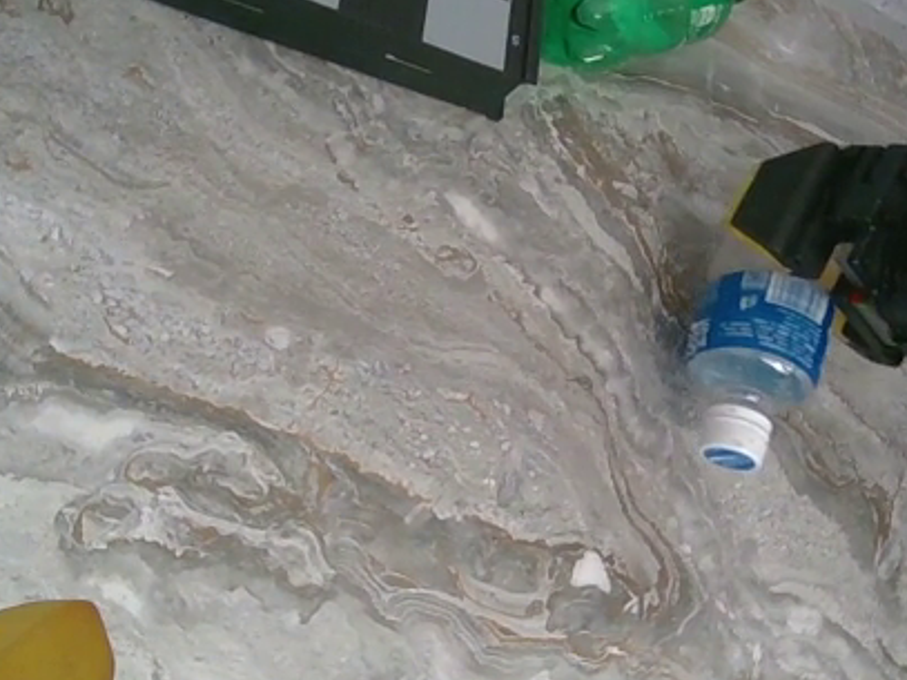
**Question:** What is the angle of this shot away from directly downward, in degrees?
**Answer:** 27

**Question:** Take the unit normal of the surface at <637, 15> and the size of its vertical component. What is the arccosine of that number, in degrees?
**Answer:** 33

